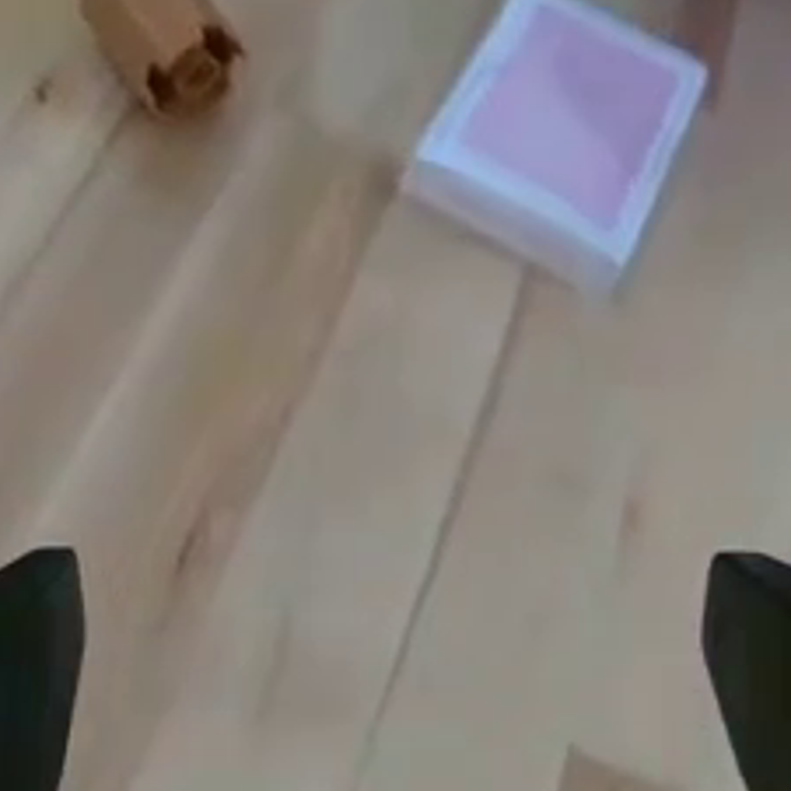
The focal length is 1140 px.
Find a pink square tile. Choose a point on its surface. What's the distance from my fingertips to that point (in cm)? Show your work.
Where the fingertips would meet: at (409, 609), depth ≈ 11.0 cm
Pink square tile: at (565, 120), depth ≈ 33.4 cm
Forward = object depth - fingertip depth = 33.4 - 11.0 = 22.4 cm
Right of the fingertips ≈ 6.7 cm
Down from the fingertips ≈ -10.5 cm
Distance = sqrt(forward^2 + right^2 + down^2) = sqrt(22.4^2 + 6.7^2 + (-10.5)^2) = 25.6 cm
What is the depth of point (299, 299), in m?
0.305
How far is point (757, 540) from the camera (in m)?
0.298
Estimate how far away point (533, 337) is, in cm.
31.6
